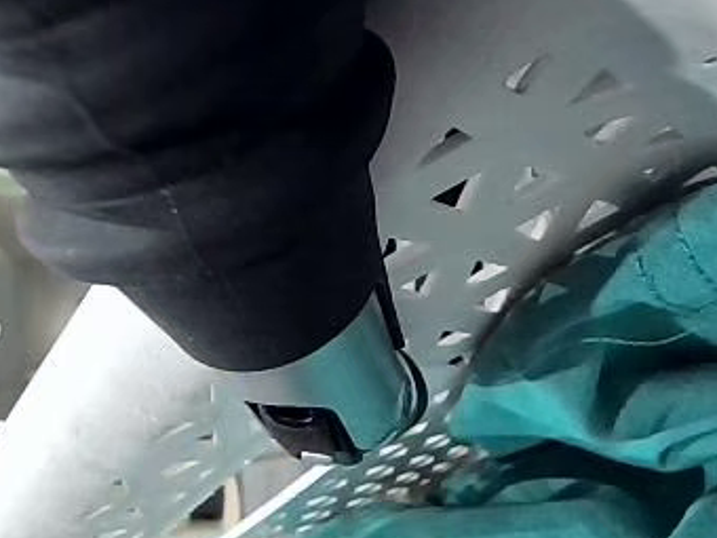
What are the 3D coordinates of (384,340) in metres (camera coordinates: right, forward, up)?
(0.004, 0.082, -0.009)

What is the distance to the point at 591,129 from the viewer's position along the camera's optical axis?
0.287 feet

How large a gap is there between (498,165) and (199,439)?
0.216 feet

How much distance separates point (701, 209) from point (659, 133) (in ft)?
0.059

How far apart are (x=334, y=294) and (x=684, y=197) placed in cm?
7.0

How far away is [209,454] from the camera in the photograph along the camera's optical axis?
0.112m

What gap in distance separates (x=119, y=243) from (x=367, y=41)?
0.030 m

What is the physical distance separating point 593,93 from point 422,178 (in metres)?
0.024

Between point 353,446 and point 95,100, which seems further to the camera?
point 353,446

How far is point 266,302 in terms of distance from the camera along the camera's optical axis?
0.215 ft

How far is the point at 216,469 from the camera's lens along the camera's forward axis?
118 mm

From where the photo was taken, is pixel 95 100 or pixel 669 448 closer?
pixel 95 100

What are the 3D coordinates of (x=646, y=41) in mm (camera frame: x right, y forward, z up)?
(33, 74, 26)

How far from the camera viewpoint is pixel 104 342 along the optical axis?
8.9cm

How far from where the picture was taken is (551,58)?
75 millimetres

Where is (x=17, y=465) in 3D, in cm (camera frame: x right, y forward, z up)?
(-5.7, 10.7, -3.3)

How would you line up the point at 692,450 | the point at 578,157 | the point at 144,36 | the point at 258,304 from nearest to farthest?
the point at 144,36
the point at 258,304
the point at 578,157
the point at 692,450

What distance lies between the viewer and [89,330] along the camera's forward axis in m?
0.090

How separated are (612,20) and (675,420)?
0.248ft

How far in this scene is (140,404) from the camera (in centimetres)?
9.5

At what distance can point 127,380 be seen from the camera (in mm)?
91

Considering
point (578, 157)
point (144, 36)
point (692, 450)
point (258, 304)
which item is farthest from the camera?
point (692, 450)

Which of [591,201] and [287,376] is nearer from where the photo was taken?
[287,376]
